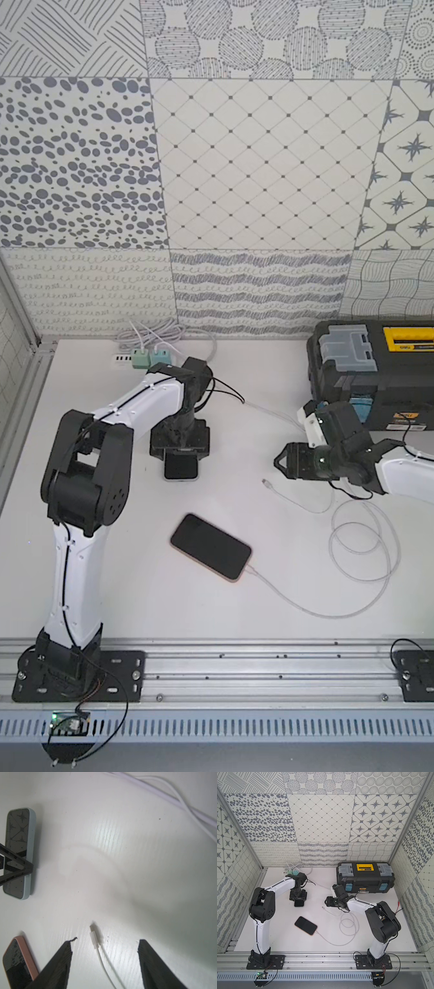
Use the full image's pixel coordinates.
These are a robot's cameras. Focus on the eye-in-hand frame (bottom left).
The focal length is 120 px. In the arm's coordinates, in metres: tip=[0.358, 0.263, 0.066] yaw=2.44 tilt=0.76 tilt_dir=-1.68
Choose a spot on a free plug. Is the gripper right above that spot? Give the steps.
Free plug: at (93, 936)
Going straight down, the gripper lands at: (125, 932)
Offset right in the image ~ -0.040 m
Offset up in the image ~ -0.009 m
Image right, in the arm's axes = (cos(yaw), sin(yaw)) = (cos(2.44), sin(2.44)) = (-0.764, 0.645)
Image up, in the arm's axes = (-sin(yaw), cos(yaw)) = (-0.645, -0.764)
Move = offset right * image right + offset up * image up = -0.040 * (-0.764, 0.645) + (-0.009) * (-0.645, -0.764) = (0.036, -0.019) m
New position = tip + move = (0.358, 0.263) + (0.036, -0.019) = (0.394, 0.244) m
Length of the move = sqrt(0.036**2 + (-0.019)**2) = 0.041 m
Lined up (within 0.02 m)? 0.041 >= 0.02, so no
